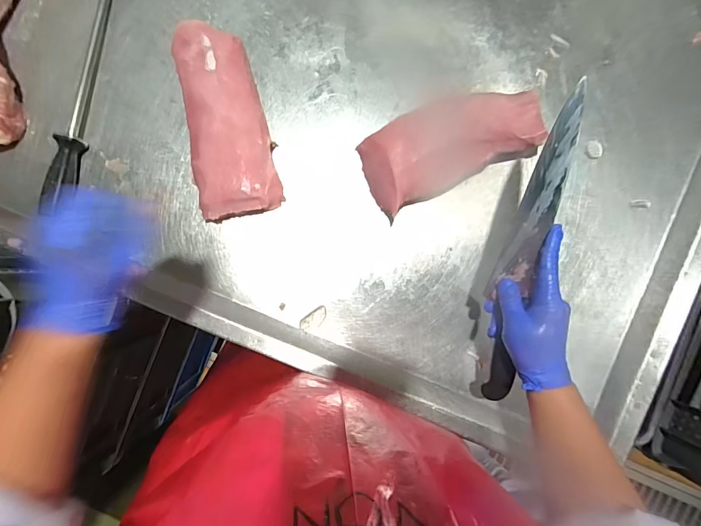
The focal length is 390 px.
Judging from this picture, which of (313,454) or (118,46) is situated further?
(118,46)

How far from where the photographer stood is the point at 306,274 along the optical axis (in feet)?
1.843

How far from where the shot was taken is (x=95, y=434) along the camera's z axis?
2.503 ft

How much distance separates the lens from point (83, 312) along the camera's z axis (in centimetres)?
33.3

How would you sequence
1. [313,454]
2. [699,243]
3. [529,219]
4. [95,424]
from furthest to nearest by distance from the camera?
[95,424] → [699,243] → [529,219] → [313,454]

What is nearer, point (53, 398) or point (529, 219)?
point (53, 398)

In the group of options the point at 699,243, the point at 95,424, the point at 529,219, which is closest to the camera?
the point at 529,219

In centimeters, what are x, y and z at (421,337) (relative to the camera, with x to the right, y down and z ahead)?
(9.7, 10.5, 55.7)

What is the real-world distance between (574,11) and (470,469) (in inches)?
23.43

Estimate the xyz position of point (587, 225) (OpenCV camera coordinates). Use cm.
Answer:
(32.0, -5.0, 56.1)

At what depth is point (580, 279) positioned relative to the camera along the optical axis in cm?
55.8

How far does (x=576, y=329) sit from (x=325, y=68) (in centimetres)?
50.7

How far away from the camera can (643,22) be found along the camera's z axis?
21.80 inches

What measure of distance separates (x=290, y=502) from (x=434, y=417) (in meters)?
0.322

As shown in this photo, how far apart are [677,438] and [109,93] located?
126.4 cm

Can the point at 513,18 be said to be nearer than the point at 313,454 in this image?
No

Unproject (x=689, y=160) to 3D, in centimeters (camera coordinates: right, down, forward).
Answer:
(44.6, -13.5, 55.6)

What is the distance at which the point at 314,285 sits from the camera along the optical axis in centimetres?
55.9

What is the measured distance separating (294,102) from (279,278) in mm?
255

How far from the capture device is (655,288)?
547 mm

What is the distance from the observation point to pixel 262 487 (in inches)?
10.32

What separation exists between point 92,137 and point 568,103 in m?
0.624

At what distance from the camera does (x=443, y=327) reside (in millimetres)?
560
